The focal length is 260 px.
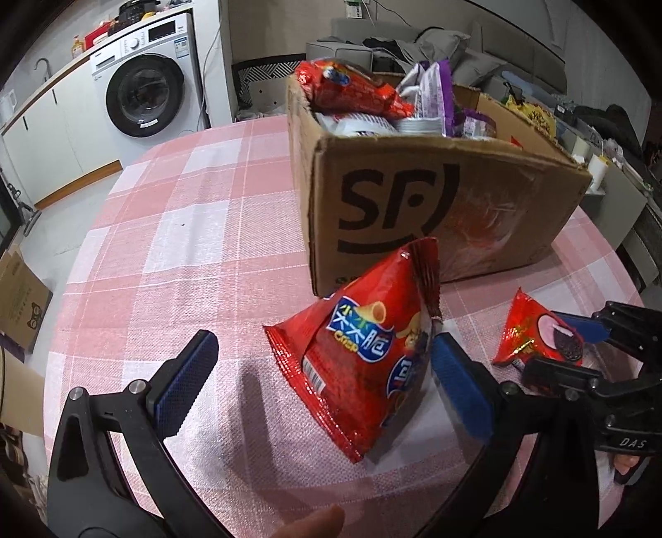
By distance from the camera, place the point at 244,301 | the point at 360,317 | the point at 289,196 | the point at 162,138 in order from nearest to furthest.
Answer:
the point at 360,317 → the point at 244,301 → the point at 289,196 → the point at 162,138

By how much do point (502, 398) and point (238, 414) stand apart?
0.535 feet

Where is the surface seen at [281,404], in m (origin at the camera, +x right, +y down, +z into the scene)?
(-0.031, 0.100, 0.157)

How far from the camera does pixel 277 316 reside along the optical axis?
0.665 feet

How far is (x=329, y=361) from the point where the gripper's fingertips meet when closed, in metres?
0.021

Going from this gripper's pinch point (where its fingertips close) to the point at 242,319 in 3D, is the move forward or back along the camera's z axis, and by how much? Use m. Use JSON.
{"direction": "forward", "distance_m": 0.070}

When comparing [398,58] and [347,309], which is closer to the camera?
[347,309]

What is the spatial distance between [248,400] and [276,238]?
0.160m

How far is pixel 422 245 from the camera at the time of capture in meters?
0.120

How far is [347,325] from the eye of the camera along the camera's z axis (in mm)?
129

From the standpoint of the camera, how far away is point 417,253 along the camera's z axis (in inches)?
4.73

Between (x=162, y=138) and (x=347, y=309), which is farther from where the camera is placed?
(x=162, y=138)

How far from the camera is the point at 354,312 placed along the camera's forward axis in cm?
12.9

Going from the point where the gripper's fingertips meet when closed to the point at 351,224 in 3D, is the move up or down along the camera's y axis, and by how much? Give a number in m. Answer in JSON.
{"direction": "up", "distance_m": 0.055}

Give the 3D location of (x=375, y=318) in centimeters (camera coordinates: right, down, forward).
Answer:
(2.4, 2.8, 12.2)

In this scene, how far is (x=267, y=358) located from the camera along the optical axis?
0.588ft

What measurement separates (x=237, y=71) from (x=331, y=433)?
2.874m

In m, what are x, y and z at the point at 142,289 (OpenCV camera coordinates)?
(-0.191, 0.028, 0.216)

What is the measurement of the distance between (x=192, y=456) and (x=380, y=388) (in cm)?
14.4

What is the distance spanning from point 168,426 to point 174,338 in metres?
0.148

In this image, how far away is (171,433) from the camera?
6.0cm

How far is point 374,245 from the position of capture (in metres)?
0.158

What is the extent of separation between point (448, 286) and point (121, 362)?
31.3 cm

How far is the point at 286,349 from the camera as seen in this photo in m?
0.169

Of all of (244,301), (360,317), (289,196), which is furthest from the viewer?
(289,196)

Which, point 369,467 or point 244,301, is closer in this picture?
point 369,467

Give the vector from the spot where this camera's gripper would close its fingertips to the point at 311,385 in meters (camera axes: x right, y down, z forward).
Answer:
(-0.009, 0.042, 0.015)
